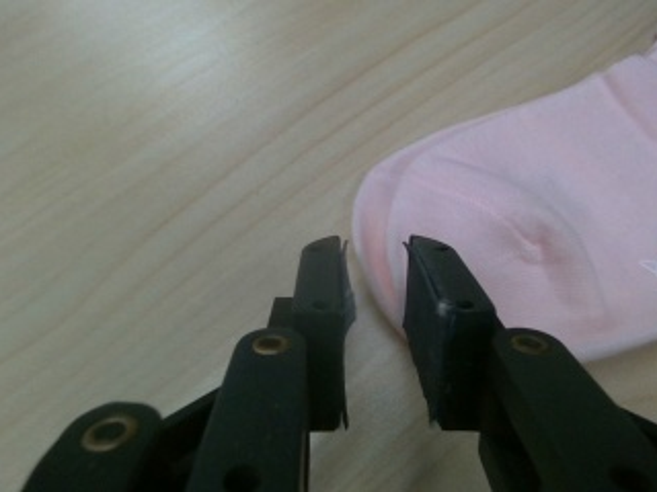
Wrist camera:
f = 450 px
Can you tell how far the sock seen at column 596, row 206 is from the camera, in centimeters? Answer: 12 centimeters
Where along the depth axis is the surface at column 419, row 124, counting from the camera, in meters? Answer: 0.15 meters
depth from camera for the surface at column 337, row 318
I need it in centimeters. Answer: 8 centimeters
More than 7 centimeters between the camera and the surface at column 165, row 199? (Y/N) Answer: Y
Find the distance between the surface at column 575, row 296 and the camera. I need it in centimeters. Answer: 11 centimeters
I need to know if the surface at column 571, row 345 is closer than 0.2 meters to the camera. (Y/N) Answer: Y
